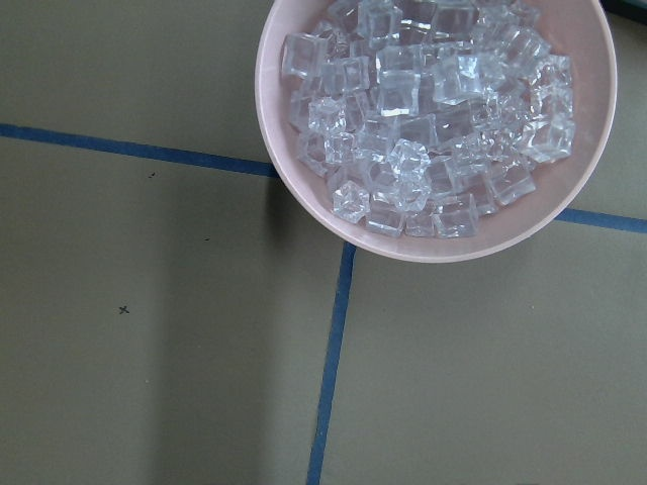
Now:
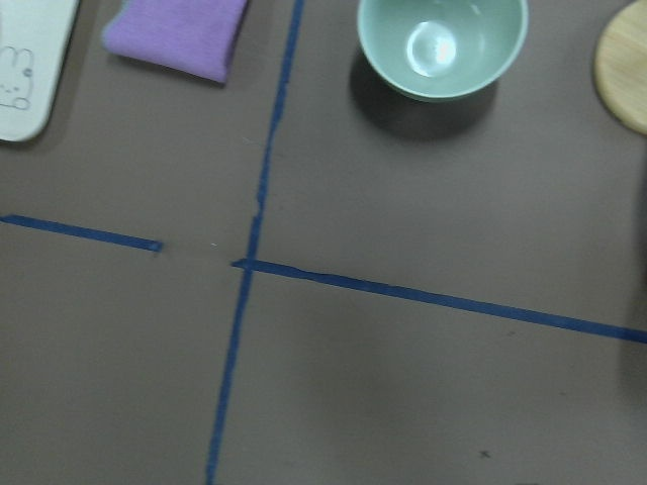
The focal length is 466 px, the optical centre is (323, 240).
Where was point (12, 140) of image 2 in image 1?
out of view
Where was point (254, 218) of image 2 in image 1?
out of view
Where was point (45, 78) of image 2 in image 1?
out of view
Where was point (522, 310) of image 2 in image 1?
[248, 161]
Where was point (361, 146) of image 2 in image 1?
out of view
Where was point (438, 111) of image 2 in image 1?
out of view
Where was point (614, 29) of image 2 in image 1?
out of view
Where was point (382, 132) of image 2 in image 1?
out of view
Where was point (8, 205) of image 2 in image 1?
out of view
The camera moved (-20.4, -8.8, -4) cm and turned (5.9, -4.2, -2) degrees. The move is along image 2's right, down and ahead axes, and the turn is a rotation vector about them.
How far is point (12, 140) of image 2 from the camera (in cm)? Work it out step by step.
Match in image 1: out of view, so can't triangulate
Depth: about 46.4 cm
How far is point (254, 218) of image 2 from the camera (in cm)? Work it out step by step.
Match in image 1: out of view, so can't triangulate
Depth: about 43.6 cm
